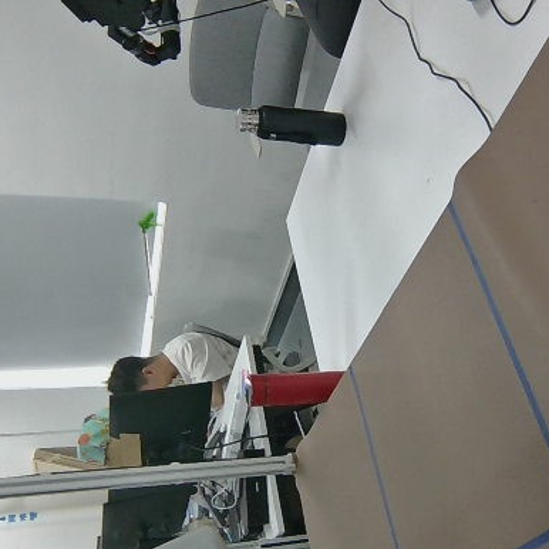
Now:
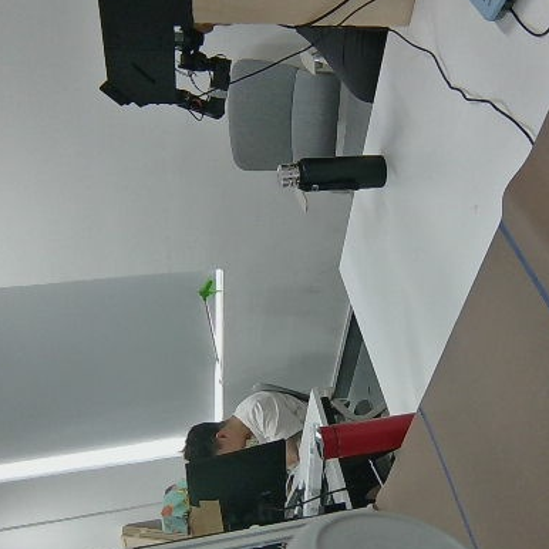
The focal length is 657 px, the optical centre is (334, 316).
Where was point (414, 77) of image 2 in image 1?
[385, 41]
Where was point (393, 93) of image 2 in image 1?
[362, 53]
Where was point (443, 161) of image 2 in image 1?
[402, 130]
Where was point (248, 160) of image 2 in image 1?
[205, 93]
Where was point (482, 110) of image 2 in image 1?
[447, 86]
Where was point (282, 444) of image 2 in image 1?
[208, 386]
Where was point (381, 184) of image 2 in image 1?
[339, 142]
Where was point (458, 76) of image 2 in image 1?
[428, 48]
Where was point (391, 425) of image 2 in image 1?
[320, 381]
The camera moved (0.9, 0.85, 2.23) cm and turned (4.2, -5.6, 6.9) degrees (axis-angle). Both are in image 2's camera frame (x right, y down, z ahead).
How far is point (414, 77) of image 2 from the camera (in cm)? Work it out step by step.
Same point in image 1: (385, 41)
Lens distortion: small
Without the rotation = (385, 41) rotated by (-4.2, 5.6, -6.9) degrees = (418, 86)
Shift in y = 86 - 77 = 9 px, too small to triangulate
Depth ~ 122.3 cm
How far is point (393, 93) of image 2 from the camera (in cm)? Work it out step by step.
Same point in image 1: (362, 53)
Lens distortion: small
Without the rotation = (362, 53) rotated by (-4.2, 5.6, -6.9) degrees = (397, 101)
Shift in y = 101 - 93 = 8 px, too small to triangulate
Depth ~ 132.6 cm
